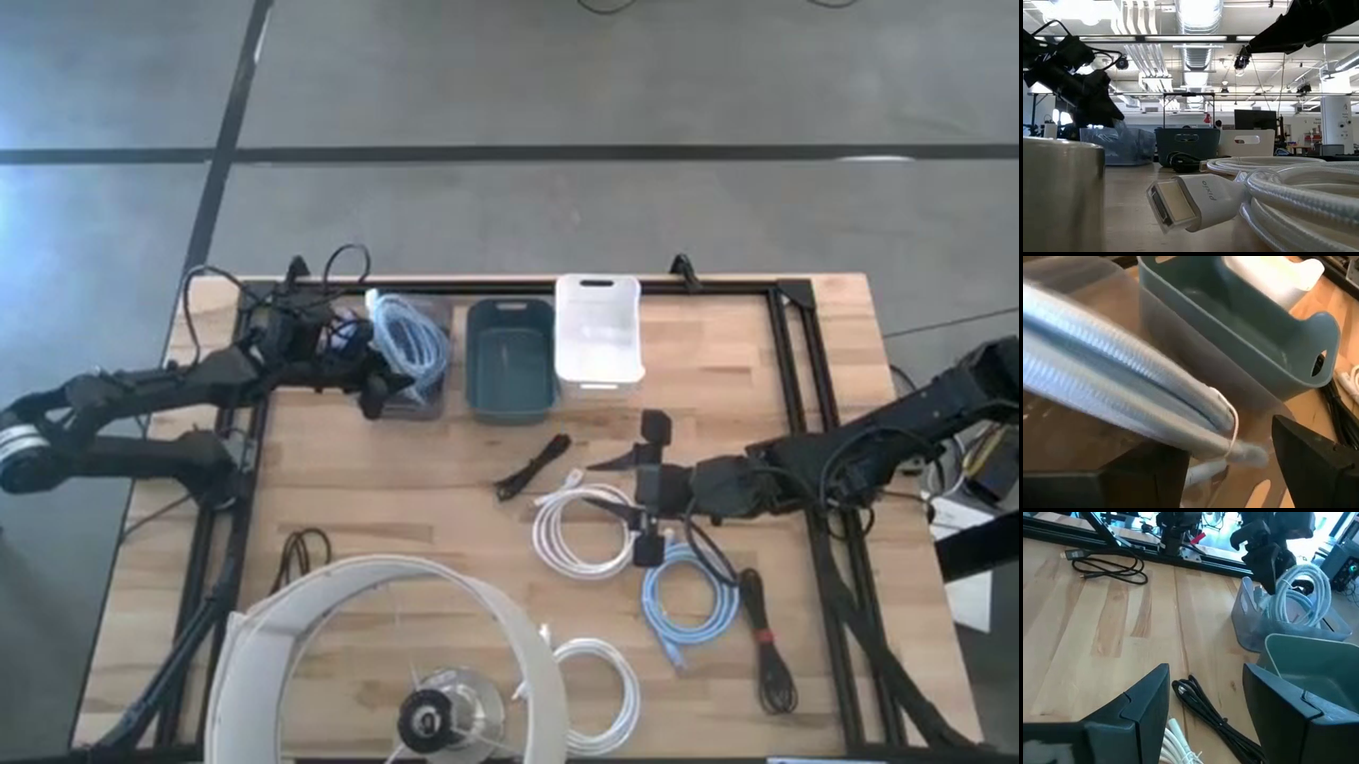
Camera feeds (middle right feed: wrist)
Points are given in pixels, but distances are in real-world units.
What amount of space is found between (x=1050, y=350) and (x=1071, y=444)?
0.479 ft

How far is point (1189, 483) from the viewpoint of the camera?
185 mm

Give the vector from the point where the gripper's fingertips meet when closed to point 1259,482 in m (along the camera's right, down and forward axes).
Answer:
(0.043, 0.073, 0.095)

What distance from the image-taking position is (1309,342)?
268 mm

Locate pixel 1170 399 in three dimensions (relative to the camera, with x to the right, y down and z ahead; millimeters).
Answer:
(-6, 5, 73)

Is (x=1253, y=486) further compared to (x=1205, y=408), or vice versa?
(x=1253, y=486)

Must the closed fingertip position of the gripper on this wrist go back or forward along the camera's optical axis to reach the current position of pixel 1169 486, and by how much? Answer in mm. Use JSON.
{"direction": "back", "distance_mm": 35}

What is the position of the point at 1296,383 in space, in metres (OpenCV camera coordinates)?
(0.083, 0.001, 0.172)

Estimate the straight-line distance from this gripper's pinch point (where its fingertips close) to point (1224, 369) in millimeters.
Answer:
101

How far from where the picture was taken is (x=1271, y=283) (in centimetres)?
27.5

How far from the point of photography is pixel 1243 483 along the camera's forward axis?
0.198 meters

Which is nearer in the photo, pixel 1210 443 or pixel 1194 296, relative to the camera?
pixel 1210 443

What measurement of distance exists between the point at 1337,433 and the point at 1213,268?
26.1 cm

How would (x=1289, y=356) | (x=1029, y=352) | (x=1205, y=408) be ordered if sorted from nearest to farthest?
(x=1029, y=352) < (x=1205, y=408) < (x=1289, y=356)

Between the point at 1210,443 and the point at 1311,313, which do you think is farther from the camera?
the point at 1311,313

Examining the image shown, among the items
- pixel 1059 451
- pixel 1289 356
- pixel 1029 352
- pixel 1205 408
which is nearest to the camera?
pixel 1029 352

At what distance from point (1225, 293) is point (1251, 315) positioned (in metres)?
0.047

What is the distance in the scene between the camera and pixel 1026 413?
0.179 meters

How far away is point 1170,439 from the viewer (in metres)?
0.075

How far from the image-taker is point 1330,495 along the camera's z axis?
2.33 inches

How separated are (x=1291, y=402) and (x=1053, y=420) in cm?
24.6

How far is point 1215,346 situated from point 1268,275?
0.484 ft

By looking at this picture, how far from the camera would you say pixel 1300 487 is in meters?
0.076

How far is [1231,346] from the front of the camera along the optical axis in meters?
0.186

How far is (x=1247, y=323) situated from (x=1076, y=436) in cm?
24.7

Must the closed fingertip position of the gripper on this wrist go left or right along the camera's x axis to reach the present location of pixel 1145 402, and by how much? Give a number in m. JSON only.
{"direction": "left", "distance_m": 0.033}

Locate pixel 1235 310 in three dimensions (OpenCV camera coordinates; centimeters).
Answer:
(6.3, -10.0, 31.1)
